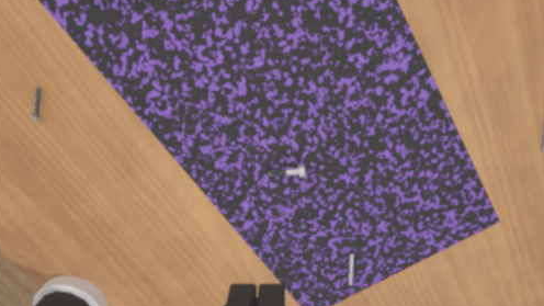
Q: how far to strafe and how far to raise or lower to aim at the bolt @ (36, 105)
In mm, please.
A: Needs 250 mm left and 15 mm up to point at the bolt @ (36, 105).
Q: Exercise: find the lateral displacement from the fingertips to the bolt @ (290, 171). In mm, please.
A: Just about 17 mm right.
Q: How far in front of the tool tip does the bolt @ (290, 171) sit along the approach axis, ignoring sideways offset? In mm, please.
A: Roughly 277 mm ahead of the tips.
